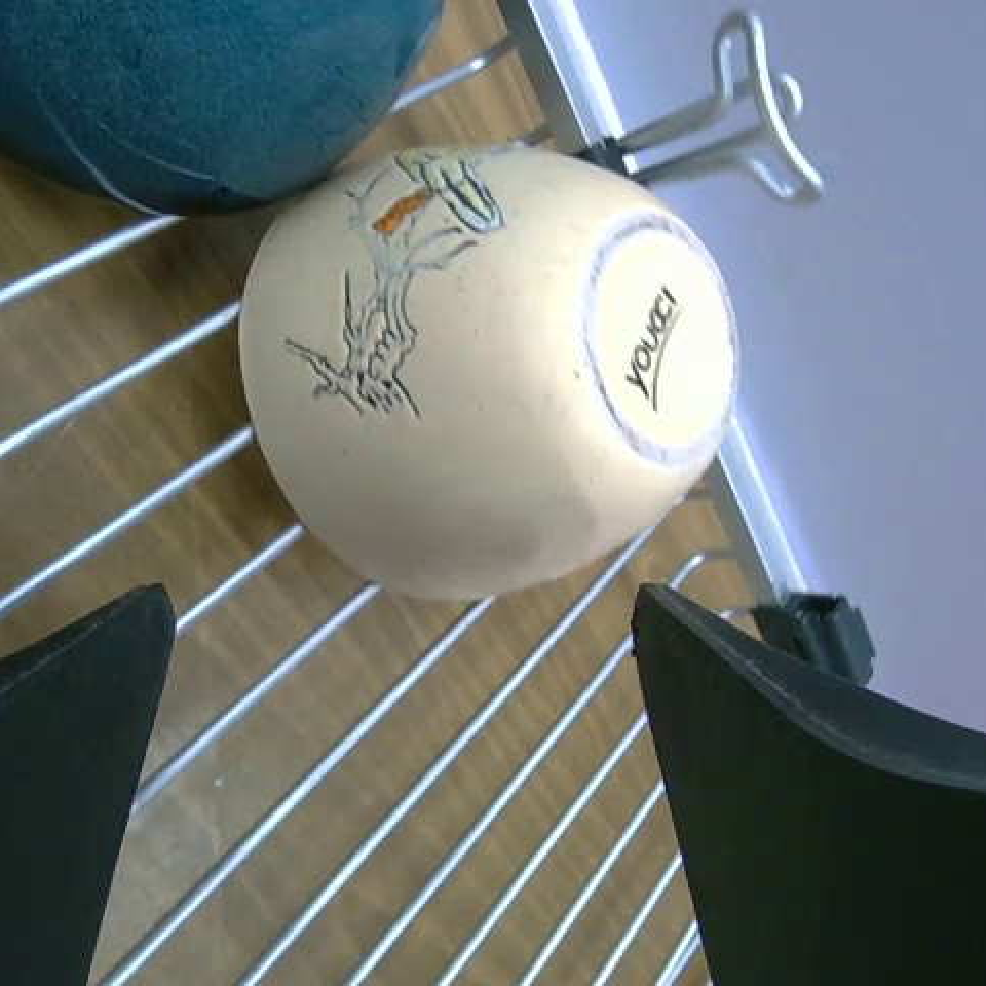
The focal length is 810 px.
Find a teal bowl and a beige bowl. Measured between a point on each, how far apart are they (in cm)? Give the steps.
Teal bowl: pixel (175, 107), depth ≈ 13.4 cm
Beige bowl: pixel (487, 333), depth ≈ 14.4 cm
Offset across the image ≈ 6.4 cm
Depth offset = 14.4 - 13.4 = 1.0 cm
Distance = √(offset across the image² + depth offset²) = √(6.4² + 1.0²) = 6.5 cm
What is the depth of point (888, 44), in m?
0.259
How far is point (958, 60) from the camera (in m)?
0.250
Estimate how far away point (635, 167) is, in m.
0.217
